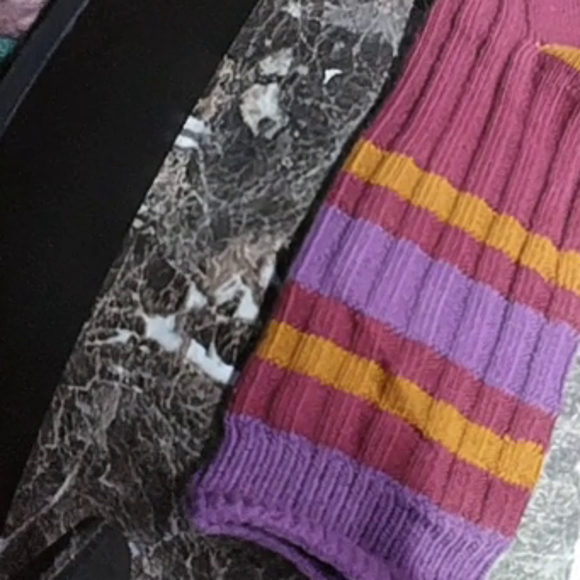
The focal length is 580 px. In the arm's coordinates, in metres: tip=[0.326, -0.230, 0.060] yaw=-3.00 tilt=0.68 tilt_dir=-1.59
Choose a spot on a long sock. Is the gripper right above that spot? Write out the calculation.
Long sock: at (388, 426)
Going straight down, the gripper lands at: (339, 509)
Gap right in the picture ≈ 0.013 m
Gap up in the picture ≈ 0.020 m
Picture right, in the arm's axes = (cos(yaw), sin(yaw)) = (cos(-3.00), sin(-3.00)) = (-0.990, -0.141)
Picture up, in the arm's axes = (-sin(yaw), cos(yaw)) = (0.141, -0.990)
Move = gap right · picture right + gap up · picture up = 0.013 · (-0.990, -0.141) + 0.020 · (0.141, -0.990) = (-0.010, -0.022) m
Goal = tip + move = (0.326, -0.230) + (-0.010, -0.022) = (0.316, -0.252) m
Distance to move = √((-0.010)² + (-0.022)²) = 0.024 m
Lined up (within 0.02 m)? 0.024 ≥ 0.02, so no
